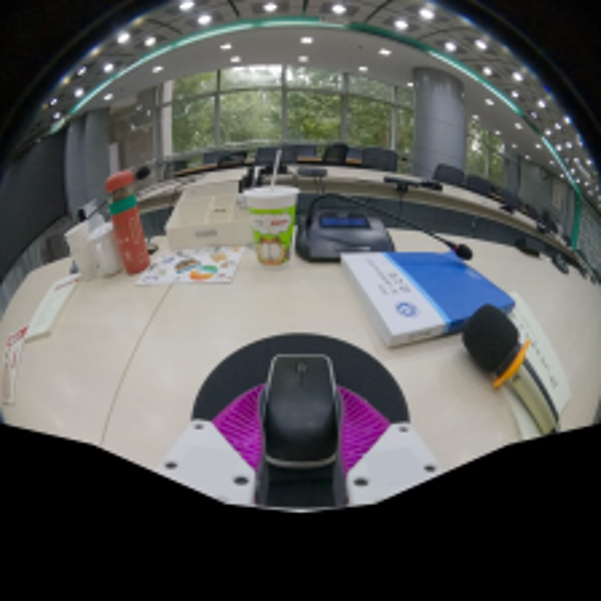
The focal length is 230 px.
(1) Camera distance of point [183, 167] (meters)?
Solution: 3.68 m
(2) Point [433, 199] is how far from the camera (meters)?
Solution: 1.50 m
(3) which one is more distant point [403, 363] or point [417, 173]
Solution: point [417, 173]
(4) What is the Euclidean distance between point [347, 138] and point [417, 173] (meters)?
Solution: 1.97 m
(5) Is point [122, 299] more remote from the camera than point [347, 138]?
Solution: no
